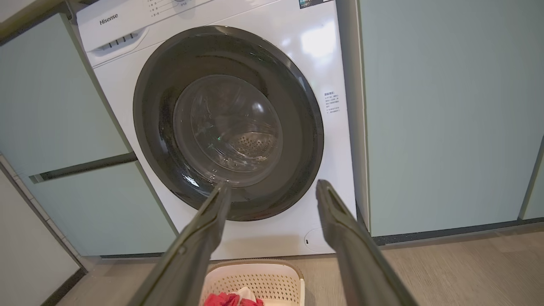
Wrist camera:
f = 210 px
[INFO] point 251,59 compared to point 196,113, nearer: point 251,59
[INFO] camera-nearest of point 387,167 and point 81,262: point 387,167
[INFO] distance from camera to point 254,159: 56.5 centimeters
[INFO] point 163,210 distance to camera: 68.7 centimeters
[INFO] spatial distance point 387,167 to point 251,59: 41.5 centimeters
